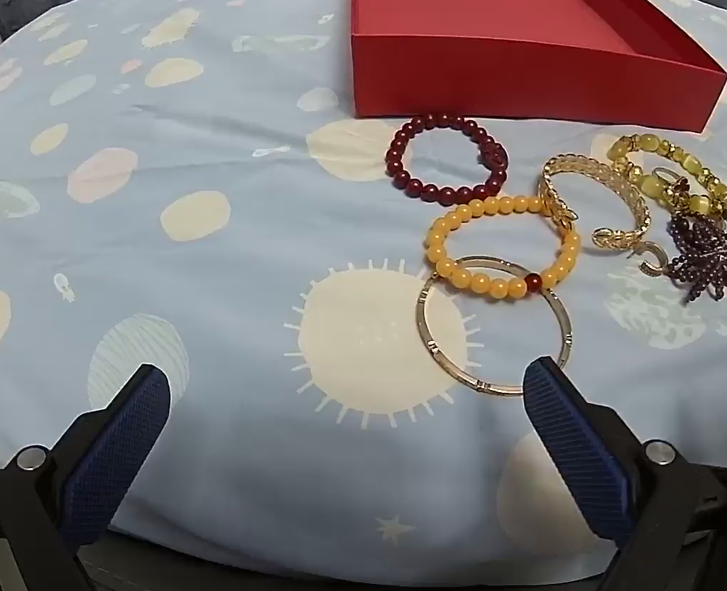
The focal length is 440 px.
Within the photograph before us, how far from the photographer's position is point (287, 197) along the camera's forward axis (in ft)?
0.640

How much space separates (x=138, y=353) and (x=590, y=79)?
257 millimetres

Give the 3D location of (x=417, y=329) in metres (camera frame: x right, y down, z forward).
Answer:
(0.020, 0.013, 0.159)

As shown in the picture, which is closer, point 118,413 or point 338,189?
point 118,413

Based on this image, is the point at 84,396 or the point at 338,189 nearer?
the point at 84,396

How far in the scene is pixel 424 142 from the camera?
21.3 centimetres

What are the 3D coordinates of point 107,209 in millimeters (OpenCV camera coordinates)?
(-133, -41, 196)

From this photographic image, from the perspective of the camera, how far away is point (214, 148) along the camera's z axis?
0.217 metres

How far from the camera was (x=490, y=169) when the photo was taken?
0.651 ft

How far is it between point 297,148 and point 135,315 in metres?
0.116

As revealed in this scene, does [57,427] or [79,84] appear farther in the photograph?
[79,84]

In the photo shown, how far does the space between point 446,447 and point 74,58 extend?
44.3 centimetres

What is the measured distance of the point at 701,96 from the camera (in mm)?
190

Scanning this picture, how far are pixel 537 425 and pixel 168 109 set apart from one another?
26.5 cm

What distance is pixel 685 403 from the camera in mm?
134

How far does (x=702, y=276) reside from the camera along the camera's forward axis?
6.19 inches

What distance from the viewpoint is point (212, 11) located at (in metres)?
0.328

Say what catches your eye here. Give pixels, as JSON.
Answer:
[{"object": "yellow bead bracelet", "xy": [503, 240]}, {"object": "thin metal bangle", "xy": [492, 329]}, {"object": "dark red bracelet", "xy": [446, 158]}]
